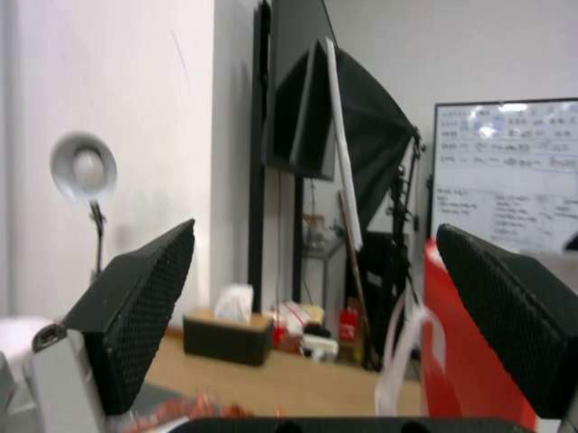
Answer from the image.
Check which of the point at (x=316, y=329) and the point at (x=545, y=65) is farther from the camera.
point at (x=545, y=65)
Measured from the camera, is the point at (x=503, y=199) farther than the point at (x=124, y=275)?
yes
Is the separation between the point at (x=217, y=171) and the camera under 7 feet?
yes
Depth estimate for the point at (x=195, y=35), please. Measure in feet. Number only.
2.8
